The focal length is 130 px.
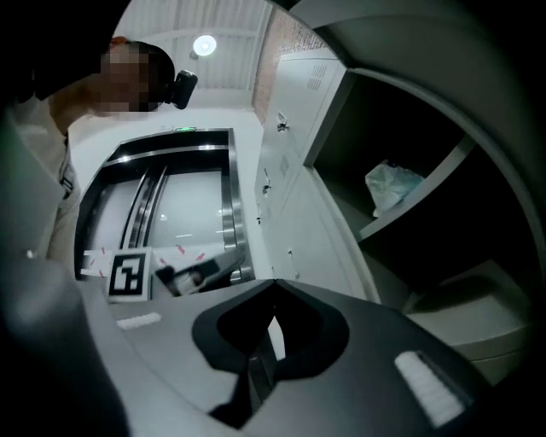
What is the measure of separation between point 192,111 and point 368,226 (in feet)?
11.557

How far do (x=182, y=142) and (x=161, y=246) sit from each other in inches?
59.94

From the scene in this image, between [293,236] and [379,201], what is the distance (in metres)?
0.273

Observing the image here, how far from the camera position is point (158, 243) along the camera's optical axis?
2.769 feet

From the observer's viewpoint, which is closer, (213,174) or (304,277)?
(304,277)

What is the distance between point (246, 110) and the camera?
2385 mm

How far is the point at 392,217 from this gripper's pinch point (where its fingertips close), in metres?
0.221

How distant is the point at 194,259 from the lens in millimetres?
868

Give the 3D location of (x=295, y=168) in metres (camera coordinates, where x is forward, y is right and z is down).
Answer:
(0.364, 0.060, -0.142)

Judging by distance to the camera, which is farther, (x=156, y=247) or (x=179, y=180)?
(x=179, y=180)

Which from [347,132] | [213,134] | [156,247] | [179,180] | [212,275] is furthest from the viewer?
[213,134]

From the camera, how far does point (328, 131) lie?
0.798 ft

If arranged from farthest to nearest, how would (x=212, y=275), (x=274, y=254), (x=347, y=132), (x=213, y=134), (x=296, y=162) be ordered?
(x=213, y=134), (x=274, y=254), (x=296, y=162), (x=347, y=132), (x=212, y=275)

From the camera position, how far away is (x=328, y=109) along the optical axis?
8.09 inches

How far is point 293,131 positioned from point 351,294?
0.442 metres

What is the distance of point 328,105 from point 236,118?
258.3 centimetres

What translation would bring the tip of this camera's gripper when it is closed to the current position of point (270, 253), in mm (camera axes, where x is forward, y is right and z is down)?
(601, -22, 150)

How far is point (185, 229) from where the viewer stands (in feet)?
3.189

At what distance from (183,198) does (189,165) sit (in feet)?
1.682

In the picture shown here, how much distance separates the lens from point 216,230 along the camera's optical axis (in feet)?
3.407

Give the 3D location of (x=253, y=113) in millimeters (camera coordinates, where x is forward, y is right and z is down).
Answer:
(2346, -466, -2262)

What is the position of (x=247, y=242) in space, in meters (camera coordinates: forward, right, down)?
(0.806, -0.175, 0.166)

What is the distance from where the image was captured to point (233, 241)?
100.1cm

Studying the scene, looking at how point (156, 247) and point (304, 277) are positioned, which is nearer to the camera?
point (304, 277)

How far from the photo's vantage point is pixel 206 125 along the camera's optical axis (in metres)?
1.695

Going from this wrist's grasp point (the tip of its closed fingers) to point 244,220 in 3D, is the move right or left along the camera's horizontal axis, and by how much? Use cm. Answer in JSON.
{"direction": "left", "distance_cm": 21.0}

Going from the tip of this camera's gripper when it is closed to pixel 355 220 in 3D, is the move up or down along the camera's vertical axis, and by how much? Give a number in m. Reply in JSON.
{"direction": "up", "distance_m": 0.043}
